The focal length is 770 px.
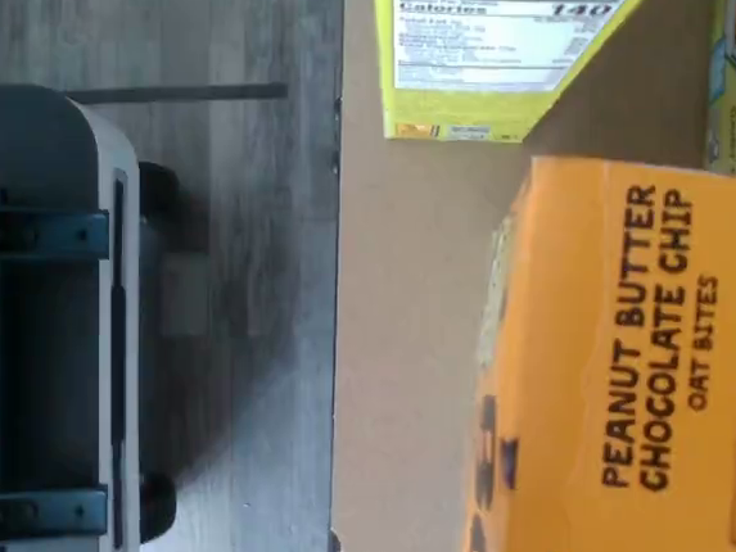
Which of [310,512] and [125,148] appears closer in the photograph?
[125,148]

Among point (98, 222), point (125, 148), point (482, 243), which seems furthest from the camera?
point (125, 148)

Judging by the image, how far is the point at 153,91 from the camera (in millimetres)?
1039

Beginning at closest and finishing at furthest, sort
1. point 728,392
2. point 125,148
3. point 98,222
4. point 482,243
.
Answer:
point 728,392 < point 482,243 < point 98,222 < point 125,148

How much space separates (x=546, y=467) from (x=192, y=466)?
3.137ft

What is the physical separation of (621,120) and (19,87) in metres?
0.60

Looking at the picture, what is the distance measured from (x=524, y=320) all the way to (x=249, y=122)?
0.94 meters

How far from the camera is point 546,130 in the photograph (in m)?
0.27

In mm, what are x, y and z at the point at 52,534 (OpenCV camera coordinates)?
(-266, 218, 661)

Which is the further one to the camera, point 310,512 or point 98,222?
point 310,512

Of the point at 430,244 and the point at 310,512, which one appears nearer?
the point at 430,244

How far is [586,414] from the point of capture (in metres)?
0.12

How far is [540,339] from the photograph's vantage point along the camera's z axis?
4.80 inches

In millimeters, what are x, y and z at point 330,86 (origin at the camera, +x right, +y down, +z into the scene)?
(-48, -246, 1014)

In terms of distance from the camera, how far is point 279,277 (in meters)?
1.01

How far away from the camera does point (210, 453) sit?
1.01 m

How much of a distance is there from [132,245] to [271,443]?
35.9 cm

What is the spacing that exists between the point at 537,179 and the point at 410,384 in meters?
0.16

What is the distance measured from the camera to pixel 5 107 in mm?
702

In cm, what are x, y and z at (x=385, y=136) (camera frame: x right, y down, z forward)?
(0.6, -4.9, 27.1)

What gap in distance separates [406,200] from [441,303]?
0.04 meters

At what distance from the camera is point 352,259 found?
0.902 feet

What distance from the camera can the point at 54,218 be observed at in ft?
2.21
